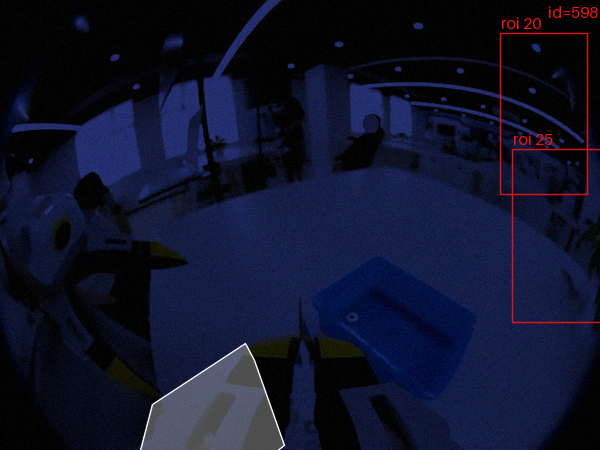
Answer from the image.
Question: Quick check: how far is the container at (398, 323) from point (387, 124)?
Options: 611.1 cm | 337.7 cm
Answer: 611.1 cm

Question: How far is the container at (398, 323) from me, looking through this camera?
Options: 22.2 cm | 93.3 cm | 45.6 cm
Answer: 22.2 cm

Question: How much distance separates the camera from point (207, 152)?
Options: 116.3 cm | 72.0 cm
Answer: 72.0 cm

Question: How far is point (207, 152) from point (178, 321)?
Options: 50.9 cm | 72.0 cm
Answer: 72.0 cm

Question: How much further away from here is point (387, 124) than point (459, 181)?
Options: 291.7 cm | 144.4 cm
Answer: 291.7 cm

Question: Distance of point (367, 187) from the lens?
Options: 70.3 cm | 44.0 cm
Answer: 70.3 cm

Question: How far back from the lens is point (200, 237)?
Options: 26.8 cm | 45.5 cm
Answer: 45.5 cm

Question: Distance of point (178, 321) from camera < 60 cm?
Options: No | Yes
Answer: Yes

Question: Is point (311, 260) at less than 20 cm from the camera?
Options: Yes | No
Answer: No

